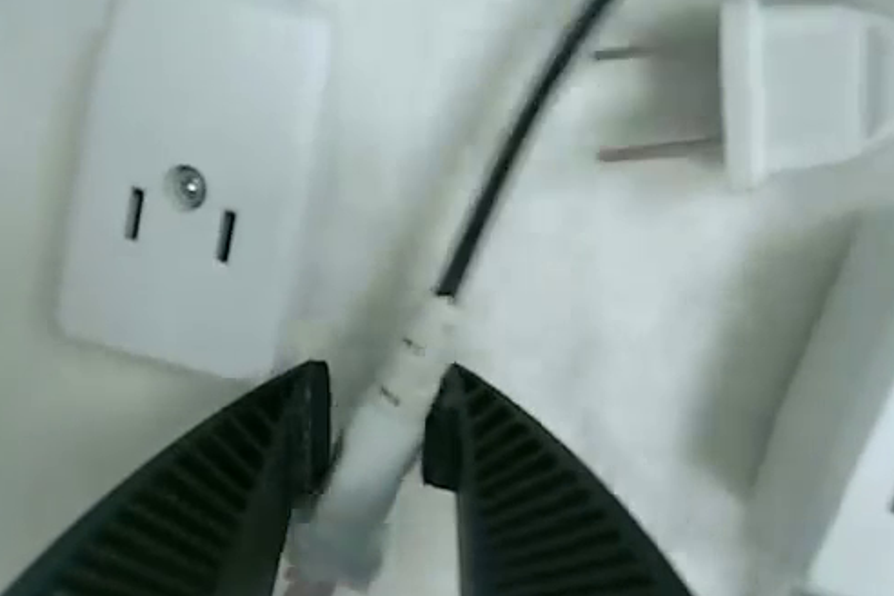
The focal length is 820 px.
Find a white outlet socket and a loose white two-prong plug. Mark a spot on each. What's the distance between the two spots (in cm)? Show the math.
White outlet socket: pixel (193, 182), depth: about 11.8 cm
Loose white two-prong plug: pixel (793, 82), depth: about 10.2 cm
Difference in the image plane: about 7.9 cm
Depth difference = 11.8 - 10.2 = 1.6 cm
Distance = sqrt(difference in the image plane^2 + depth difference^2) = sqrt(7.9^2 + 1.6^2) = 8.1 cm
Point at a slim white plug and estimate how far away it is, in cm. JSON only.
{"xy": [362, 482], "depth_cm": 11.9}
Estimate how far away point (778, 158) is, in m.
0.104
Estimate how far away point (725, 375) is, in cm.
11.9
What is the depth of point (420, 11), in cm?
11.3
